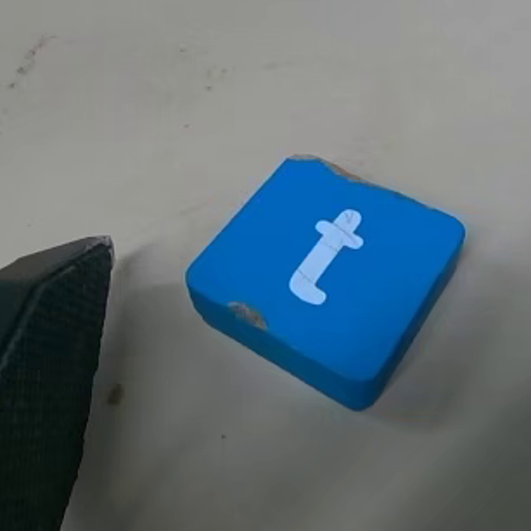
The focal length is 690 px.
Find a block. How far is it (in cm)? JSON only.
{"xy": [327, 272], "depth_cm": 9.9}
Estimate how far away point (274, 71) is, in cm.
14.1
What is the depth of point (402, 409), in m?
0.095
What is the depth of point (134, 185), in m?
0.124
